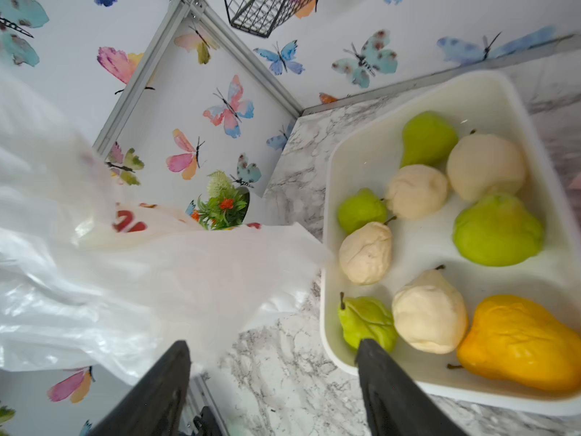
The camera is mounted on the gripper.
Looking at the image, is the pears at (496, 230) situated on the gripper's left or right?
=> right
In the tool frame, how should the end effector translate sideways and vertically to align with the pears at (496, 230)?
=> right 0.223 meters, down 0.031 meters
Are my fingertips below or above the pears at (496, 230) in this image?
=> below
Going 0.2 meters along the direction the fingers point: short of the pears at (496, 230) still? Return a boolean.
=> false
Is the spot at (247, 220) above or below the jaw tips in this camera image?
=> above
